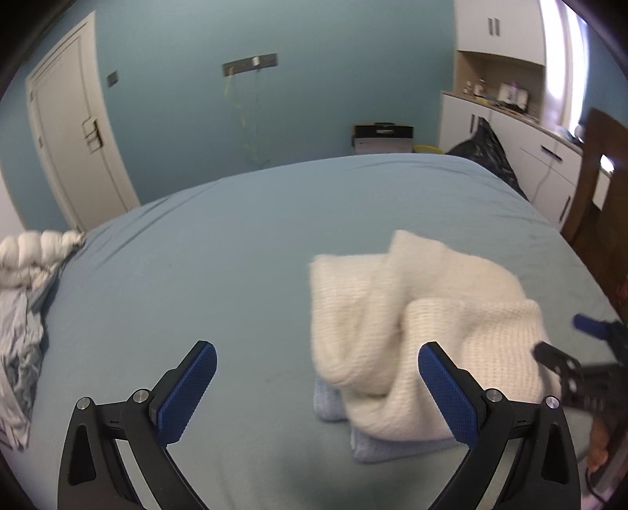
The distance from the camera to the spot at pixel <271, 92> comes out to 112 cm.
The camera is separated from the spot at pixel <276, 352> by 20 cm.
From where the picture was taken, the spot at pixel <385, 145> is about 138 cm away.
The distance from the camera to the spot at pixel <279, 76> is 106 cm.
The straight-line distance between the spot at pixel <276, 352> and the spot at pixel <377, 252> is 17 cm.
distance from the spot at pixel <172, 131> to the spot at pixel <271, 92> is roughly 65 cm
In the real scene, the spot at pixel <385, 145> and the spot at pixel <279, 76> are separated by 80 cm, point to point.
